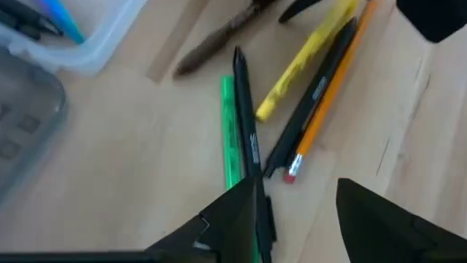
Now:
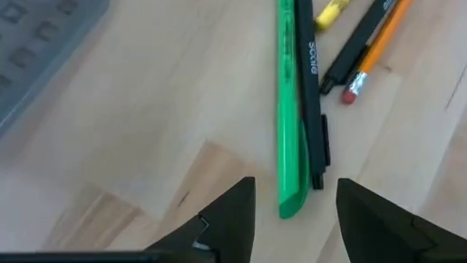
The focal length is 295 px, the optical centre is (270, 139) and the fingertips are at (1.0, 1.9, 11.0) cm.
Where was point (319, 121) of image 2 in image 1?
[264, 203]
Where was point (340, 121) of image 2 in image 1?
[283, 199]
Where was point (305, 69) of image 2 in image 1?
[248, 157]
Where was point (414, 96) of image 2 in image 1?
[348, 168]
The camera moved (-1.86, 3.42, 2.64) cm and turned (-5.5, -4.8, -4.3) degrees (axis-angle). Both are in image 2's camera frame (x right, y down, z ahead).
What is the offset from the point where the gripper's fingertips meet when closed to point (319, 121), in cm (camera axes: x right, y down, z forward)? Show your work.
Same point in image 1: (264, 203)
Lens distortion: small
Corrected for the turn = (264, 203) rotated by (5.5, 4.8, 4.3) degrees = (285, 174)
Shift in y = 174 - 121 = 53 px
Pixels from centre = 174 - 139 = 35 px
Depth = (focal length * move down - pixels from centre * move ahead) / shift = (295 * 3.42 - 35 * 2.64) / 53 = (1008.9 - 92.4) / 53 = 916.5 / 53 = 17.3 cm
Right of the camera = (x - centre x) * depth / focal length = (319 - 270) * 17.3 / 295 = 2.9 cm
Down from the camera = (y - centre y) * depth / focal length = (121 - 139) * 17.3 / 295 = -1.1 cm
From the fingertips = (right, down, depth) - fingertips = (2.9, -1.1, 17.3) - (1.0, 1.9, 11.0) = (1.9, -3.0, 6.3) cm
Would closing now pinch that exact spot? no
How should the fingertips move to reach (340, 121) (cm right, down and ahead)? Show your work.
Same point in image 1: (283, 199)
Lens distortion: small
Corrected for the turn = (283, 199) rotated by (5.5, 4.8, 4.3) degrees = (304, 172)
Shift in y = 172 - 121 = 51 px
Pixels from centre = 172 - 139 = 33 px
Depth = (focal length * move down - pixels from centre * move ahead) / shift = (295 * 3.42 - 33 * 2.64) / 51 = (1008.9 - 87.12) / 51 = 921.78 / 51 = 18.1 cm
Right of the camera = (x - centre x) * depth / focal length = (340 - 270) * 18.1 / 295 = 4.3 cm
Down from the camera = (y - centre y) * depth / focal length = (121 - 139) * 18.1 / 295 = -1.1 cm
From the fingertips = (right, down, depth) - fingertips = (4.3, -1.1, 18.1) - (1.0, 1.9, 11.0) = (3.3, -3.0, 7.1) cm
Would closing now pinch that exact spot? no
